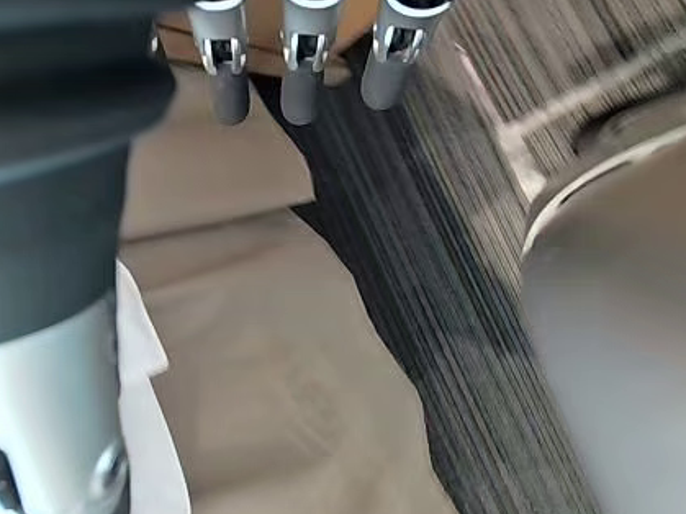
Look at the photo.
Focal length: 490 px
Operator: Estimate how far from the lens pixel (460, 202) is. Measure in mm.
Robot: Looks like 690 mm.
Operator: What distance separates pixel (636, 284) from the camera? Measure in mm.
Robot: Roughly 186 mm from the viewpoint.
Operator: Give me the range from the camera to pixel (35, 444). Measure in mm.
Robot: I'd say 66 mm.
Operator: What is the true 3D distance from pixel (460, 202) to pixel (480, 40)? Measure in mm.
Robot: Somewhere around 209 mm.
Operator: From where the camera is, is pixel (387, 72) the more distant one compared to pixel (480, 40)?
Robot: no
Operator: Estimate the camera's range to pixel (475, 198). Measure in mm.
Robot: That's 683 mm.
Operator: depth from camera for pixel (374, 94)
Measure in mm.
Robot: That's 172 mm.
